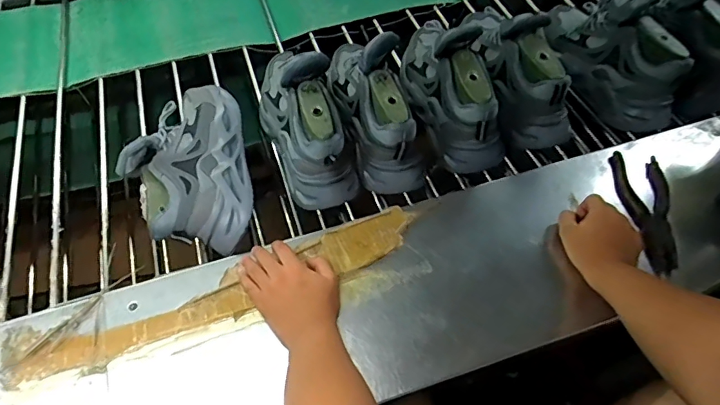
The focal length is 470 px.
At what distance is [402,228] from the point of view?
0.671 m

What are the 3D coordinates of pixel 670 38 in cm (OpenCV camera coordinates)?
(51.2, -27.1, 80.0)

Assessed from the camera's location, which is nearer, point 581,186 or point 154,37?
point 581,186

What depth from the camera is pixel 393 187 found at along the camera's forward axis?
728mm

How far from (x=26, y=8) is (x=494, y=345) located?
120.9 centimetres

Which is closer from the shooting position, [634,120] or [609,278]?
[609,278]

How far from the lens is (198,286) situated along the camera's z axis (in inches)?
24.26

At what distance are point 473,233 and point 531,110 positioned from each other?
248mm

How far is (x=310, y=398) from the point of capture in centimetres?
36.7

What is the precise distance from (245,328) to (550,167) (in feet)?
1.684

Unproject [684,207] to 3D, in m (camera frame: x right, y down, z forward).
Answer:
(0.522, 0.006, 0.791)

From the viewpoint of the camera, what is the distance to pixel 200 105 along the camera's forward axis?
0.718 metres

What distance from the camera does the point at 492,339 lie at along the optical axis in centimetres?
58.4

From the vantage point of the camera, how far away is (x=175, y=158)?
669 mm

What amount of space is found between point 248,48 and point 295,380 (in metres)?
0.730

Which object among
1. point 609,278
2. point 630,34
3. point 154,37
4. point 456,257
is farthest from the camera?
point 154,37

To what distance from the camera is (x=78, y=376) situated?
54.6cm

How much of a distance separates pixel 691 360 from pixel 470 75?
1.461ft

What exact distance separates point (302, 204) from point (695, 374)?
0.500m

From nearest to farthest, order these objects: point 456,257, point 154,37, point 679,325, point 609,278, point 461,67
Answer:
point 679,325, point 609,278, point 456,257, point 461,67, point 154,37

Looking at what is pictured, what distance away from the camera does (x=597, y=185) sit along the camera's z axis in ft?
2.448

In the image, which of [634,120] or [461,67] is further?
[634,120]

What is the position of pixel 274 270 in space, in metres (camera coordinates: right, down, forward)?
(-0.110, 0.086, 0.593)
